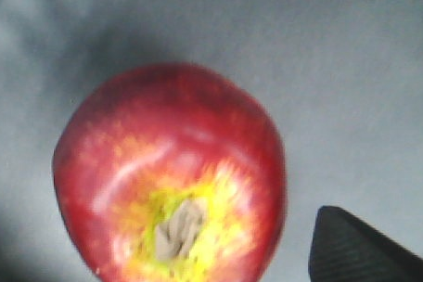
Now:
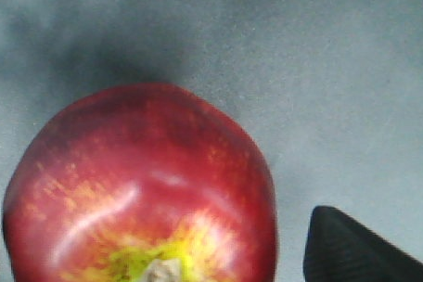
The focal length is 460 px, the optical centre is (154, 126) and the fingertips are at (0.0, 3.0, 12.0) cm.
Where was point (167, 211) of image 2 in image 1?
[197, 160]
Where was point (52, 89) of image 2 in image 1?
[87, 70]
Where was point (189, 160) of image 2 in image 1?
[215, 120]
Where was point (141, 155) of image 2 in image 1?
[175, 115]
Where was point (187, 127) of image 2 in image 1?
[213, 95]
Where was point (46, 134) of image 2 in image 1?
[90, 103]
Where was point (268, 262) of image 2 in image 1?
[279, 202]
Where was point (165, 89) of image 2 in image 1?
[193, 66]
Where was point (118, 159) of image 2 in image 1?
[156, 117]
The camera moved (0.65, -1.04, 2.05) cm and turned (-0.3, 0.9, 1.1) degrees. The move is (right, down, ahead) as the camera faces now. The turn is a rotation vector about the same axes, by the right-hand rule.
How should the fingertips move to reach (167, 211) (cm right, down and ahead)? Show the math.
Same point in image 1: (197, 160)
Lens distortion: small
Corrected for the turn = (197, 160) rotated by (0.3, -0.9, -1.1) degrees = (190, 157)
Parallax in y = 157 − 211 = -54 px
Pixels from centre = 157 − 126 = 31 px
Depth = (focal length × move down − pixels from centre × move ahead) / parallax = (460 × (-1.04) − 31 × 2.05) / (-54) = (-478.4 − 63.55) / (-54) = -541.95 / (-54) = 10.0 cm
Right of the camera = (x − centre x) × depth / focal length = (167 − 154) × 10.0 / 460 = 0.3 cm
Down from the camera = (y − centre y) × depth / focal length = (211 − 126) × 10.0 / 460 = 1.8 cm
Offset = (right, down, depth) − fingertips = (0.3, 1.8, 10.0) − (0.0, 3.0, 12.0) = (0.3, -1.2, -2.0) cm
Is that point where the fingertips would close? no
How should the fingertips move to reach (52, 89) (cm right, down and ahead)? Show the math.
Same point in image 1: (87, 70)
Lens distortion: small
Corrected for the turn = (87, 70) rotated by (0.3, -0.9, -1.1) degrees = (78, 69)
Parallax in x = 78 − 52 = 26 px
Pixels from centre = 78 − 154 = -76 px
Depth = (focal length × move right − pixels from centre × move ahead) / parallax = (460 × 0.65 − (-76) × 2.05) / 26 = (299 − (-155.8)) / 26 = 454.8 / 26 = 17.5 cm
Right of the camera = (x − centre x) × depth / focal length = (52 − 154) × 17.5 / 460 = -3.9 cm
Down from the camera = (y − centre y) × depth / focal length = (89 − 126) × 17.5 / 460 = -1.4 cm
Offset = (right, down, depth) − fingertips = (-3.9, -1.4, 17.5) − (0.0, 3.0, 12.0) = (-3.9, -4.4, 5.5) cm
Is that point where the fingertips would close? no
